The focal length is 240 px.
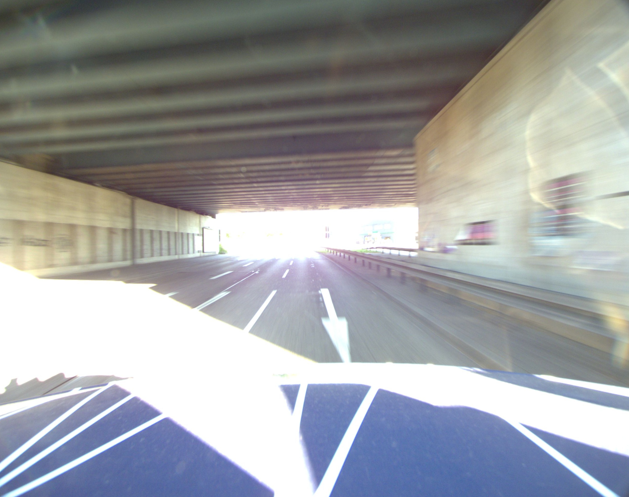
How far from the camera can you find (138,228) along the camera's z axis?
15.6m

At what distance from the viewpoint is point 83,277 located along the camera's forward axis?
11.1 meters

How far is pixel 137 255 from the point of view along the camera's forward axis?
15.5 m

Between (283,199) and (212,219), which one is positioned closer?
(283,199)

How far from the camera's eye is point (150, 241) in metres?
16.8

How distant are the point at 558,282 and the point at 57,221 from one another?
16.8 metres

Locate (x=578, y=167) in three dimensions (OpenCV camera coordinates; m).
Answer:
(3.31, -1.01, 3.03)

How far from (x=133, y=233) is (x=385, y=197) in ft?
58.7

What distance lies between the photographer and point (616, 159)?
105 inches

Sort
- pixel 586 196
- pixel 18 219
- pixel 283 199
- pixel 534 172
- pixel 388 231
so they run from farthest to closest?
pixel 388 231
pixel 283 199
pixel 18 219
pixel 534 172
pixel 586 196

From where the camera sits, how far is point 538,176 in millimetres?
3578

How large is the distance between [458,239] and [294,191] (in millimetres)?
12232

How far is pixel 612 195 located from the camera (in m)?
2.72

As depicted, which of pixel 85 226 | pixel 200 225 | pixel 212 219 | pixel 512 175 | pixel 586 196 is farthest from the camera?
pixel 212 219

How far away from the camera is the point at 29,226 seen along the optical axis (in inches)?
370

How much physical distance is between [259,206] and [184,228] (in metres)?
7.16

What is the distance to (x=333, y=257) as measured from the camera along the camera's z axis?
68.6ft

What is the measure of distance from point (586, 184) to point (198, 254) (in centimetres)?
2640

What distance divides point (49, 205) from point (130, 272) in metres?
4.43

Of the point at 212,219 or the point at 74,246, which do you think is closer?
the point at 74,246

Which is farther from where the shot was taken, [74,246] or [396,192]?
[396,192]

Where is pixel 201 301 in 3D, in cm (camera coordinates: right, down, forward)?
(-343, 159, 708)

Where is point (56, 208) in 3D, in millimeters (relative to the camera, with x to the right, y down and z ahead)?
(-11758, -1809, 10426)
